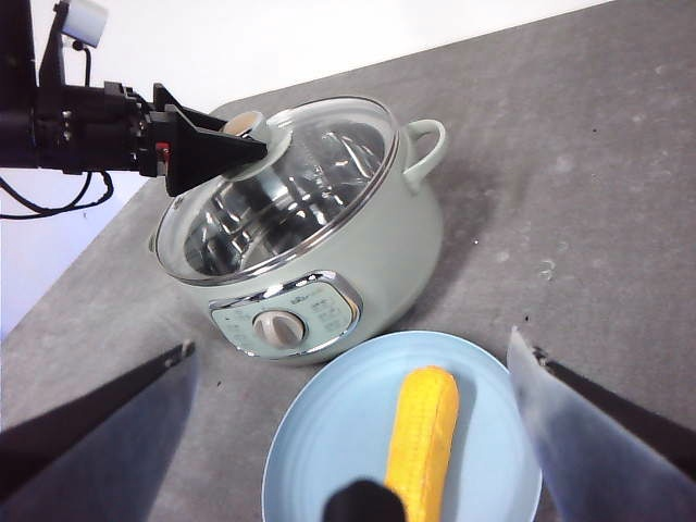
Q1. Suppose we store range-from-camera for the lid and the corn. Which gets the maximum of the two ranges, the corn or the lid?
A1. the lid

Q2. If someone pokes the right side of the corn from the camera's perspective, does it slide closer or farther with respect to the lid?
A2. closer

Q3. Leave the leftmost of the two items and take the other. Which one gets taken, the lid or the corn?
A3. the corn

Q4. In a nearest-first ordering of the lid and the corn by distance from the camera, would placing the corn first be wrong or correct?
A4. correct

